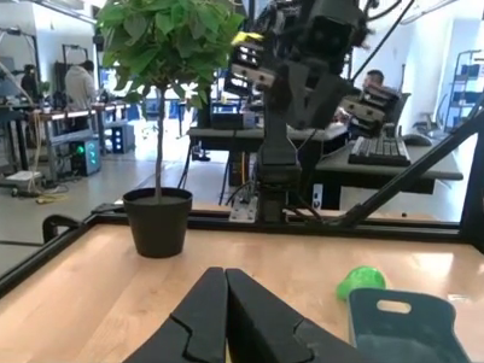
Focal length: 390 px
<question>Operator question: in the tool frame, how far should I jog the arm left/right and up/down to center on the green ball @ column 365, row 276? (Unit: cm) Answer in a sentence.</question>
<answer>Shift 20.9 centimetres right and 18.2 centimetres down.</answer>
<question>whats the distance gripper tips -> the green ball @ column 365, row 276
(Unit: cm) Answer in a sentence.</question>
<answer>The green ball @ column 365, row 276 is 44.4 centimetres away.</answer>
